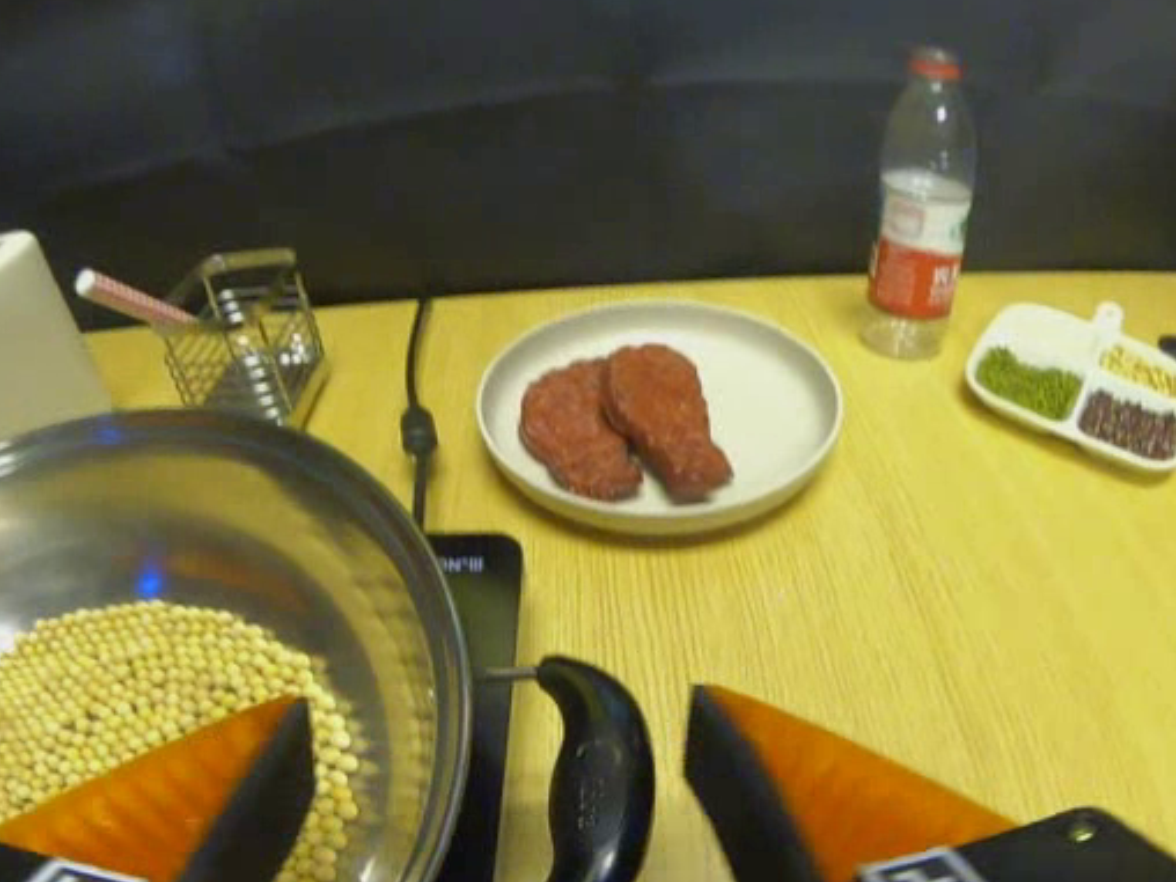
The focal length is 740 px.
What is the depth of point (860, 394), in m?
0.413
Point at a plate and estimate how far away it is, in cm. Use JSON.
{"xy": [774, 392], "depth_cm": 41.5}
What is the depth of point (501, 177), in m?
0.524
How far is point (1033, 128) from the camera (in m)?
0.436
